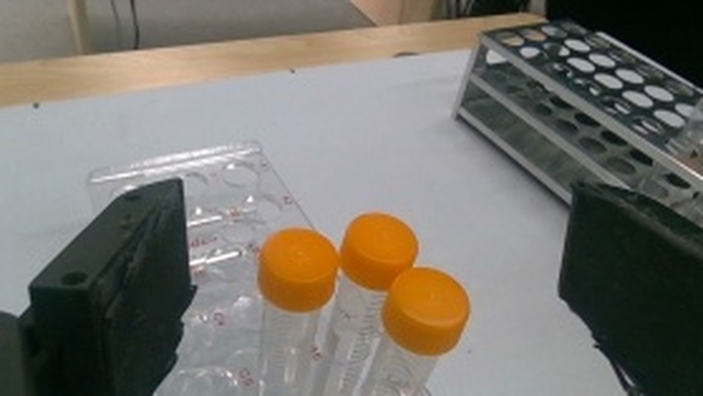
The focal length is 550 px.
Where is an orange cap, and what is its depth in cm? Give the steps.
Location: (424, 308)
Endpoints: (406, 349), (445, 272)
Size in the image = sqrt((445 - 406)^2 + (349 - 272)^2) = 86 px
Real size ≈ 2.2 cm
Distance = focal length * real size / size in the image = 550 * 2.2 / 86 = 14.1 cm
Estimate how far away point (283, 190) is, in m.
0.24
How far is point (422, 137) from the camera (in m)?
0.41
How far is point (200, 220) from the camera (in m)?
0.22
